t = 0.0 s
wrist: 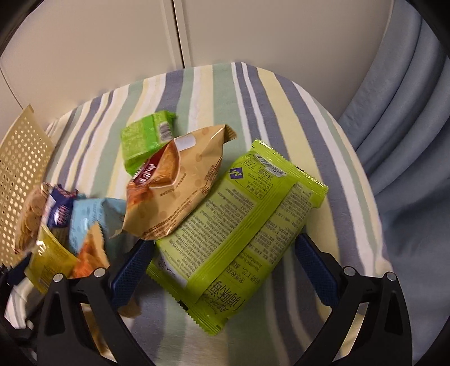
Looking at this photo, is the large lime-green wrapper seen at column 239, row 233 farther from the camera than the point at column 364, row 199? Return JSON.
{"value": false}

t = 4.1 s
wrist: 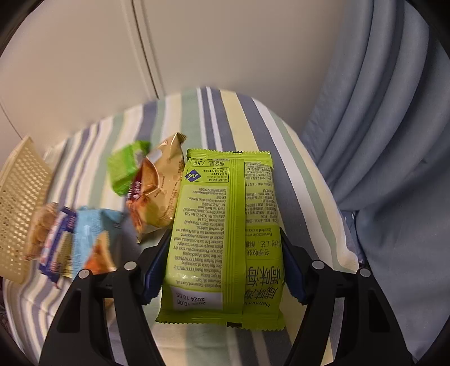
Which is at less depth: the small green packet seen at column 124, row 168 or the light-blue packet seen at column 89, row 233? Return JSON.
{"value": "light-blue packet"}

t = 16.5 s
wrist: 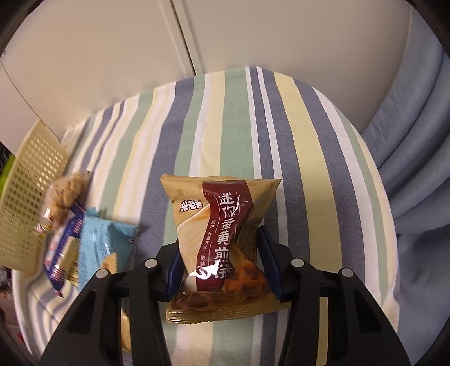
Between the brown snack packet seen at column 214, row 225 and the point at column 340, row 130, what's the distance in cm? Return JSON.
{"value_cm": 18.2}

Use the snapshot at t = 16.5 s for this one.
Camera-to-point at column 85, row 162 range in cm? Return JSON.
{"value_cm": 21.6}

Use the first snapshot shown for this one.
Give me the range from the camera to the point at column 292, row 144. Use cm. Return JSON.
{"value_cm": 18.0}

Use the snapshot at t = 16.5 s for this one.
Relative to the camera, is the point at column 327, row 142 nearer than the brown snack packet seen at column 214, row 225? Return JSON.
{"value": false}

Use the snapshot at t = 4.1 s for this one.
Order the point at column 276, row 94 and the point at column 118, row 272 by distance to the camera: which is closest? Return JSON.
{"value": "point at column 118, row 272"}

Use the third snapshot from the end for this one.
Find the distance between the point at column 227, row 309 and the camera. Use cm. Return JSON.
{"value_cm": 8.6}

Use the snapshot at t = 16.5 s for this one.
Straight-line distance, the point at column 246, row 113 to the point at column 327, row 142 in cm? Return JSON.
{"value_cm": 10.0}

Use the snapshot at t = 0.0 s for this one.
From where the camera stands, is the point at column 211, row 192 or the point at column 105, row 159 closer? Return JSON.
{"value": "point at column 211, row 192"}

